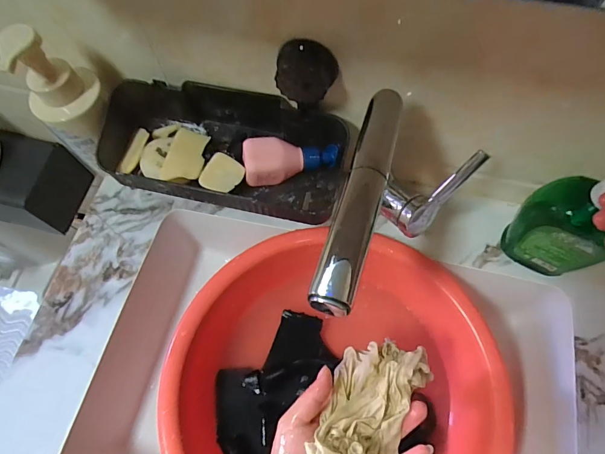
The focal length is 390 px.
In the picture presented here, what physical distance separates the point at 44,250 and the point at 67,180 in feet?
1.689

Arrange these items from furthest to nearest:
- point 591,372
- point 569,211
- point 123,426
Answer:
point 123,426
point 591,372
point 569,211

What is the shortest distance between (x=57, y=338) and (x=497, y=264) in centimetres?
51.7

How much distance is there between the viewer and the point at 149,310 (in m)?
0.495

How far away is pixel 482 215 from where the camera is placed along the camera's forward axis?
48.1 cm

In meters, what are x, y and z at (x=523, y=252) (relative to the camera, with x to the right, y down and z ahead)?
(0.246, 0.029, 0.433)

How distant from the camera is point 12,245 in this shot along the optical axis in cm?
94.2

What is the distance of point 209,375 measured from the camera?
45.3 centimetres

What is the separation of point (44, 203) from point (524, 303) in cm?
72.9

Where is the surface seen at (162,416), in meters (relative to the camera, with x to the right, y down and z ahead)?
(-0.145, 0.197, 0.404)

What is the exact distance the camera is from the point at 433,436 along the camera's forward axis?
46.2 centimetres

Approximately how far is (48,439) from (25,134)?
448 millimetres

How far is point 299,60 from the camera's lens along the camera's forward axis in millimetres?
346

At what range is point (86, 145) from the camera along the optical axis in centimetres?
42.5

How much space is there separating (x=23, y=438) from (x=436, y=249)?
54.3 cm

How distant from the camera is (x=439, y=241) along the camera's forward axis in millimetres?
477

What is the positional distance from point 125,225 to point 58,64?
190 mm

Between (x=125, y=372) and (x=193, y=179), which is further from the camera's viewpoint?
(x=125, y=372)

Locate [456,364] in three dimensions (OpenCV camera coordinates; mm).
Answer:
(178, 159, 450)

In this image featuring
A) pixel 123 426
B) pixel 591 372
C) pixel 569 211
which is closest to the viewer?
pixel 569 211

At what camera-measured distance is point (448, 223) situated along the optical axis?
1.583 feet

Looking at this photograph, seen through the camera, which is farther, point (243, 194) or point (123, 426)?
point (123, 426)

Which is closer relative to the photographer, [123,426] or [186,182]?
[186,182]
